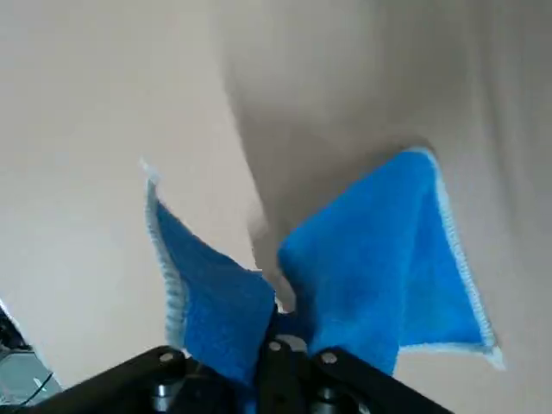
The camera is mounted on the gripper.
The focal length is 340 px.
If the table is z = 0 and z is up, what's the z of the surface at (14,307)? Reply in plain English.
It's 0.0 in up.
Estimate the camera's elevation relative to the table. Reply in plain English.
The camera is at 7.2 in.
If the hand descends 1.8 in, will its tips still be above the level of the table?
yep
